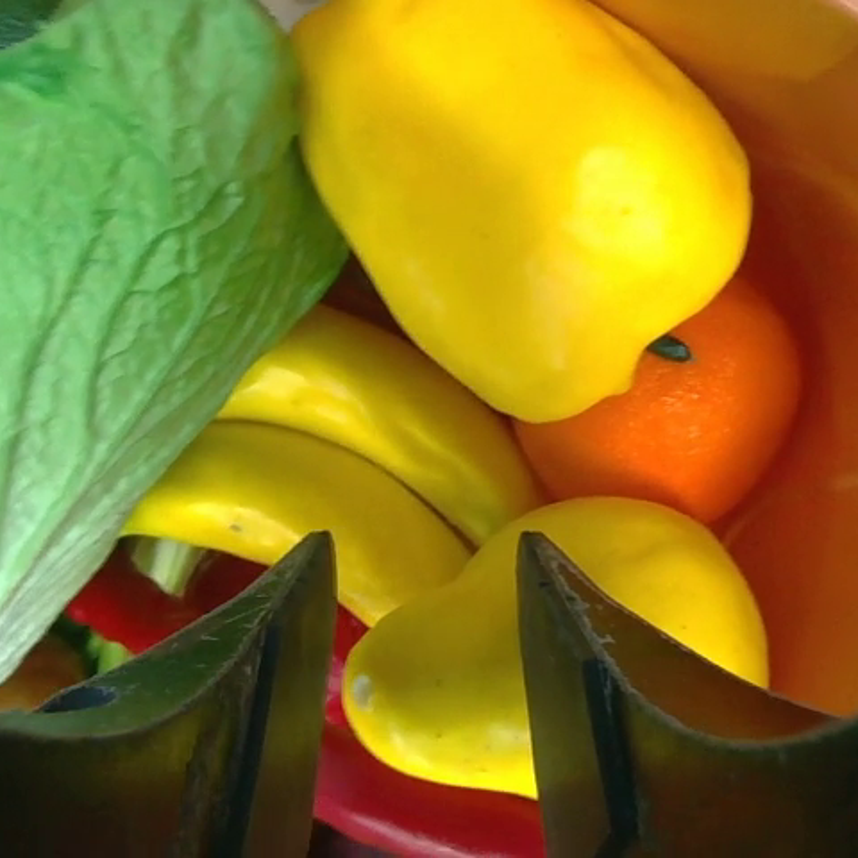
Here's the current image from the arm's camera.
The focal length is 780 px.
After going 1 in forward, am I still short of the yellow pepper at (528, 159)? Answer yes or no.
Yes.
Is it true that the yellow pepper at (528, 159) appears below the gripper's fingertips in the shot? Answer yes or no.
No.
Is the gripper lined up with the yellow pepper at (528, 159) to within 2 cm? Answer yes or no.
No.
